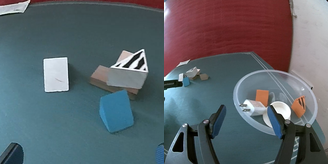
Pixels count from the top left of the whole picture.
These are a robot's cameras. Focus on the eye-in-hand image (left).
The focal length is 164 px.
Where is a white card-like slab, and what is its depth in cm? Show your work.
Position in the image: (56, 75)
Opposite edges: (43, 75), (68, 74)
Size in the image = sqrt((68 - 43)^2 + (75 - 74)^2) = 25 px
Physical size ≈ 3.6 cm
Depth = focal length * physical size / size in the image = 164 * 3.6 / 25 = 23.6 cm
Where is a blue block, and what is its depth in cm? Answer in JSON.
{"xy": [116, 115], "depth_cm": 18.1}
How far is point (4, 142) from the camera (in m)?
0.16
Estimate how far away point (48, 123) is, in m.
0.19
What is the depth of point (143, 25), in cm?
39.0
